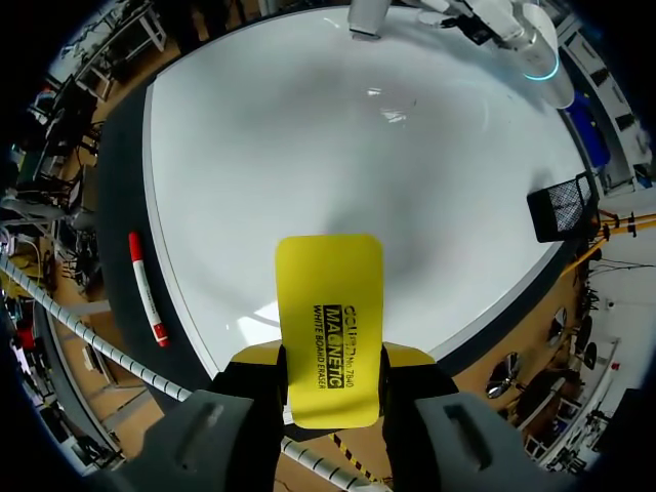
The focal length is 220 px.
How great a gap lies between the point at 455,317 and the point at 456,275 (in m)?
0.045

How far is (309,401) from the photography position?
0.091 m

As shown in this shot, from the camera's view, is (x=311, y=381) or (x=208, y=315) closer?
(x=311, y=381)

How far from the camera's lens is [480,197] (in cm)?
20.1

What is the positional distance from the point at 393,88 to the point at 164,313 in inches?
15.06

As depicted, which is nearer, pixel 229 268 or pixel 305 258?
pixel 305 258

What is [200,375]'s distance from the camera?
0.184m

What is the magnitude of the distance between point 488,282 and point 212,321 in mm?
299

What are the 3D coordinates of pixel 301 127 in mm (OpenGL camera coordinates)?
(-32, 128, -197)

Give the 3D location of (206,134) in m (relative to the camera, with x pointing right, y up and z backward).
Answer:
(-0.147, 0.135, -0.193)

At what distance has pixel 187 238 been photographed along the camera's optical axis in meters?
0.187

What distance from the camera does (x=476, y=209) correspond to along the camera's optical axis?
200 millimetres

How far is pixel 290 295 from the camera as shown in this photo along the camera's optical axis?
0.093m

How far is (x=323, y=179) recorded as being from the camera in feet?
0.639

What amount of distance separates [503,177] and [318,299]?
280 mm

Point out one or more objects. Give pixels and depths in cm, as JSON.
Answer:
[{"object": "eraser", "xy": [328, 319], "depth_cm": 9.2}]

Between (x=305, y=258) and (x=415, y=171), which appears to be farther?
(x=415, y=171)

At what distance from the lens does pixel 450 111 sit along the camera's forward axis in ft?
0.674
